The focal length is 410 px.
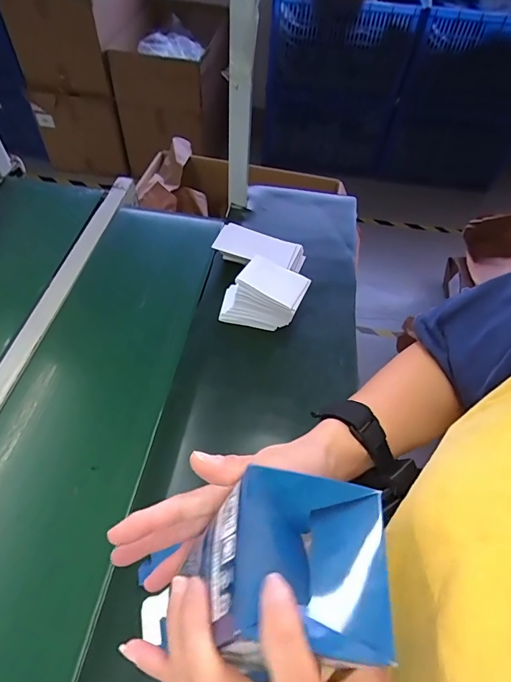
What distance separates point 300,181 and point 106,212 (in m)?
0.66

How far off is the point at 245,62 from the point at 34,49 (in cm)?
128.6

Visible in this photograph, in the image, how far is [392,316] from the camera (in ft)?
5.40

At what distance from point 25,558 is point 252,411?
0.36 m

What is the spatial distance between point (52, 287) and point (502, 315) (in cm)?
76.5

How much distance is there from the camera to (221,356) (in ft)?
2.28

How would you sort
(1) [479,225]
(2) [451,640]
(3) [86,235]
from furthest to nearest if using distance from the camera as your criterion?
(1) [479,225]
(3) [86,235]
(2) [451,640]

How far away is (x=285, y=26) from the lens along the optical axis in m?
1.57

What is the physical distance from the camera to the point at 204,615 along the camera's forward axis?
0.661 ft

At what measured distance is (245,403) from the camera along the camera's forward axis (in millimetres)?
670

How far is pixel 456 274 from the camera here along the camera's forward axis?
58.58 inches

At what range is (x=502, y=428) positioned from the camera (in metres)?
0.23

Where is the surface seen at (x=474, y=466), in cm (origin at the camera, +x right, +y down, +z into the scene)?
(11.9, 6.8, 22.5)

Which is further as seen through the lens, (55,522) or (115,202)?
(115,202)

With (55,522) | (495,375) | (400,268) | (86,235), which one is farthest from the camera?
(400,268)

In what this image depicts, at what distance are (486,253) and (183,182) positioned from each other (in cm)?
120.8

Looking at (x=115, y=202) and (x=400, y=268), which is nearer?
(x=115, y=202)

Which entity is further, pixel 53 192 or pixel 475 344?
pixel 53 192

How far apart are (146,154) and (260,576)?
180.9cm

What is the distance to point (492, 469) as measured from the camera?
0.21m

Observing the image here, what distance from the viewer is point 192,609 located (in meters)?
0.21

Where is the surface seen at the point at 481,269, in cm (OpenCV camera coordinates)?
(79.4, -25.0, 144.7)

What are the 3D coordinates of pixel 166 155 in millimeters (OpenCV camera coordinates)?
(-295, -612, 1361)
